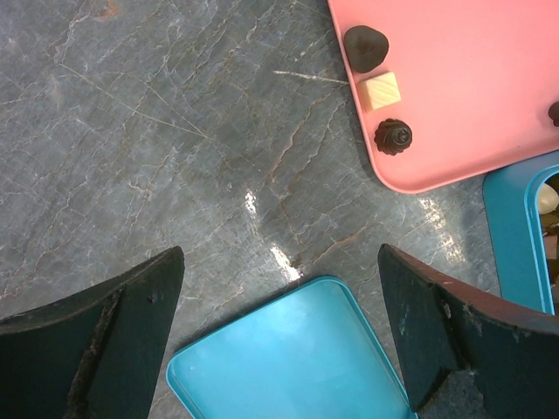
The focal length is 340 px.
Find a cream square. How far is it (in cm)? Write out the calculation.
Location: (383, 89)
Edges: (360, 98), (398, 85)
Apparent span = √((398 - 360)² + (98 - 85)²) = 40 px
True span ≈ 3.0 cm
Distance = focal length · true span / apparent span = 340 · 3.0 / 40 = 25.5 cm
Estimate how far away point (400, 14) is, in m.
0.264
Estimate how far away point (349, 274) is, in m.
0.306
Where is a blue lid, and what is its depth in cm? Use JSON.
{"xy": [297, 358], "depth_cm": 31.7}
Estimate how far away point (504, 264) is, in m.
0.292
